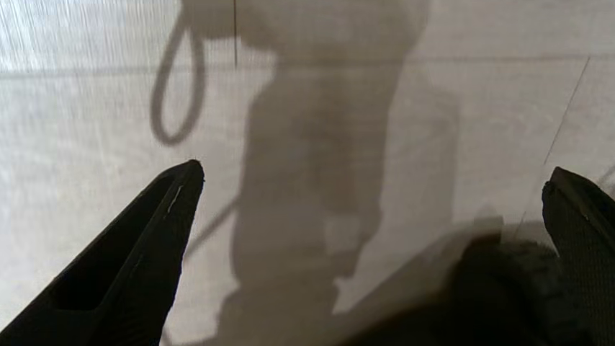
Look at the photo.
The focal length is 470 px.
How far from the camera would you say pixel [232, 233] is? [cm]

35.4 cm or so.

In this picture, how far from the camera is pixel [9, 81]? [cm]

About 25.6 cm from the camera.

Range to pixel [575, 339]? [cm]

Approximately 35.1 cm.

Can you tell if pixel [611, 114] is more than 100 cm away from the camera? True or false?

False.

